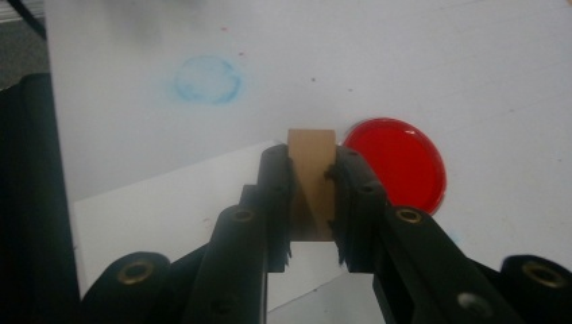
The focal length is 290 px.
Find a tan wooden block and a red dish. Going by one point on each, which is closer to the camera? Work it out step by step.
Tan wooden block: at (310, 173), depth ≈ 9.5 cm
Red dish: at (397, 166), depth ≈ 20.3 cm
Comparison: 9.5 < 20.3
Closer to the camera: tan wooden block
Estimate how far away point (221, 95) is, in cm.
22.0
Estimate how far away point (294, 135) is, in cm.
9.5
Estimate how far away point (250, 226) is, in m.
0.069
